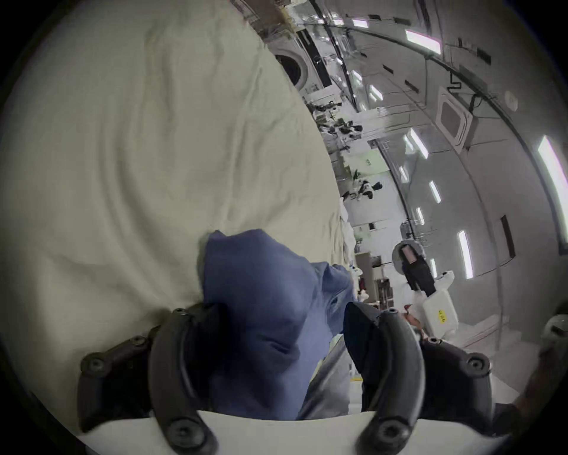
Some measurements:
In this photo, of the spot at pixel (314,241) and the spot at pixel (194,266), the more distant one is the spot at pixel (314,241).
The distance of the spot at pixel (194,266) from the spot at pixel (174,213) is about 3.3 centimeters.
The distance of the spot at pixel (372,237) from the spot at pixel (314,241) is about 535.2 centimeters.
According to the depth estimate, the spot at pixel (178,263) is 8.0 centimeters from the camera.
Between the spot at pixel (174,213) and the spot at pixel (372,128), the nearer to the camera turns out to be the spot at pixel (174,213).
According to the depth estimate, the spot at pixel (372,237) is 488.8 centimeters from the camera.
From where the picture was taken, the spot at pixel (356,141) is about 613.7 centimeters away.
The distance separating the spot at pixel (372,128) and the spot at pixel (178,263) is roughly 767.6 centimeters.
